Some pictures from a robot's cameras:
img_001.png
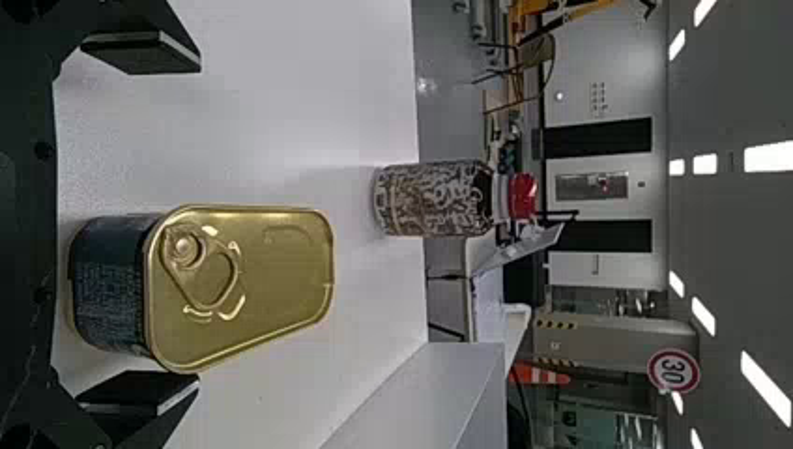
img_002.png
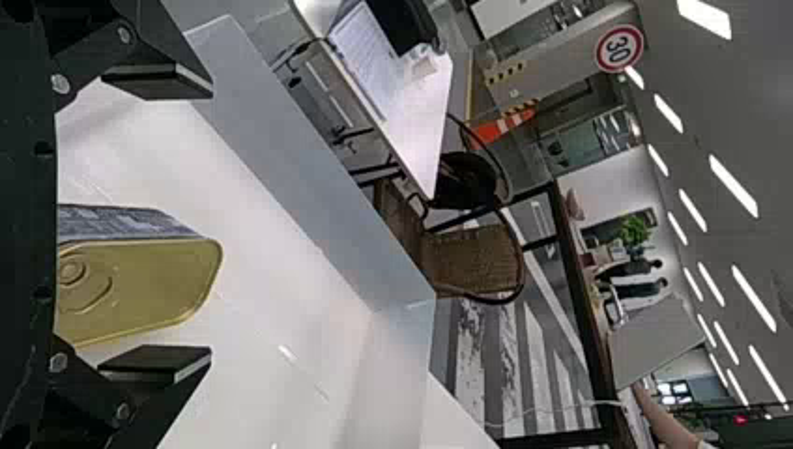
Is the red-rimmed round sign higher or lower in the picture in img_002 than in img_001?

higher

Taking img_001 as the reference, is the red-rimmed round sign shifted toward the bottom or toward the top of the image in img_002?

toward the top

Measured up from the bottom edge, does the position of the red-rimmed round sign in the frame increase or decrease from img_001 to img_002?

increase

